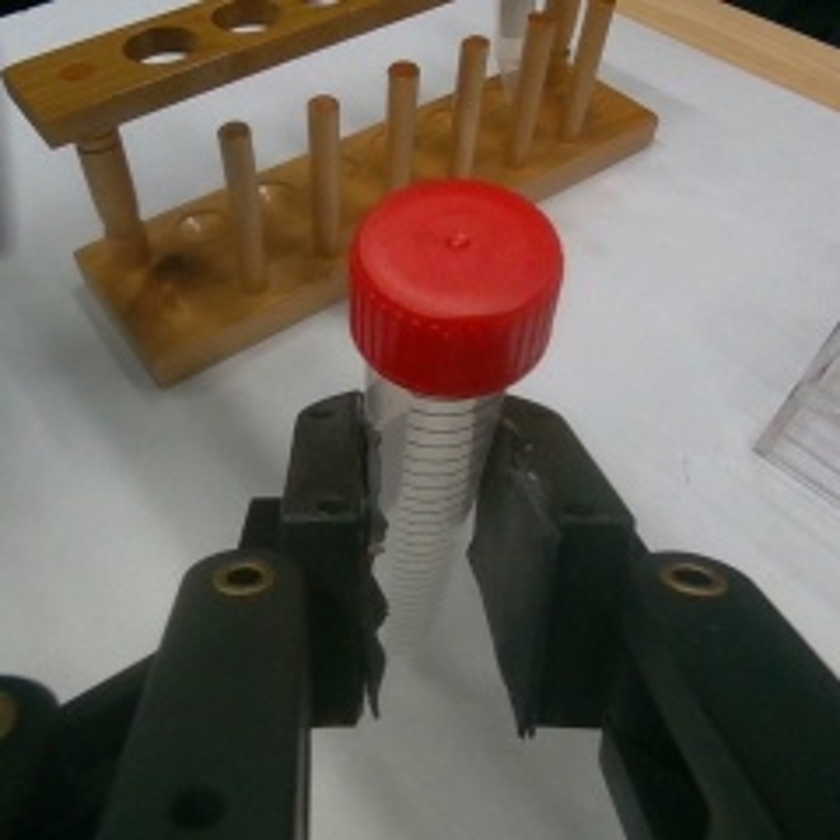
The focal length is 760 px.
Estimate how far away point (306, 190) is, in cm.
29.7
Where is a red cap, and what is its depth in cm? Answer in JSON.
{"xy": [456, 253], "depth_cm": 5.9}
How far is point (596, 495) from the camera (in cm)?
7.7
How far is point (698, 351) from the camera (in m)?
0.26
